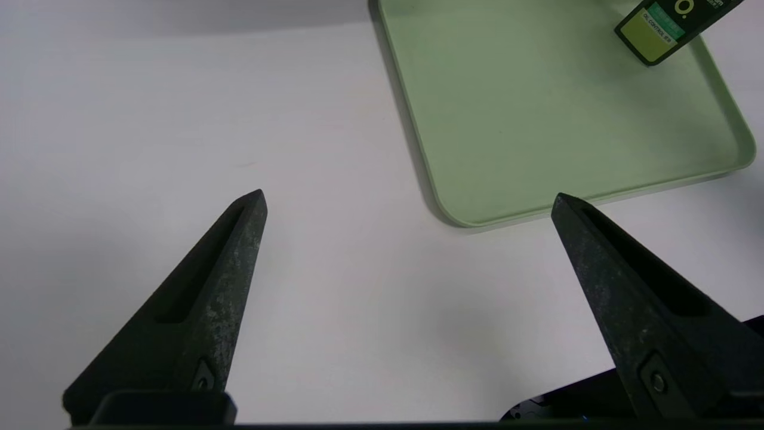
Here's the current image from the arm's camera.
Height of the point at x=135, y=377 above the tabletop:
23 centimetres
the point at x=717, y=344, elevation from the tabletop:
24 centimetres
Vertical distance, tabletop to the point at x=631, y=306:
23 centimetres
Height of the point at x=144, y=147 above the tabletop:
0 centimetres
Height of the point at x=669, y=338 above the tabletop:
24 centimetres
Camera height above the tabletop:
30 centimetres
